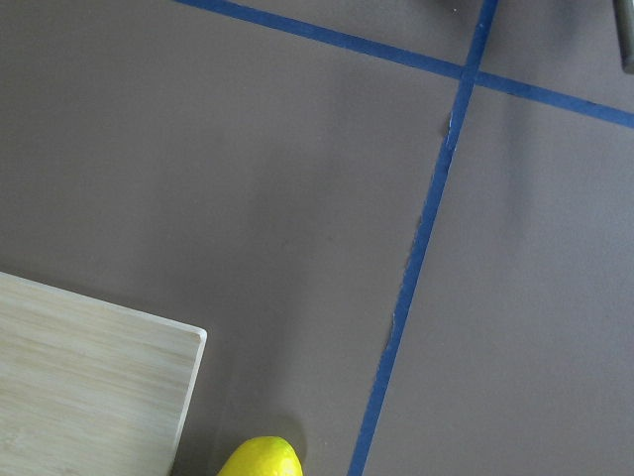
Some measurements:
What's the depth of pixel [277, 146] in this frame?
[A] 329 mm
[B] 556 mm
=> [A]
For this image, determine the depth of pixel [618, 128].
[A] 326 mm
[B] 566 mm
=> [A]
How far away from the viewer does pixel [48, 458] sit?
[A] 496 mm
[B] 316 mm
=> [B]
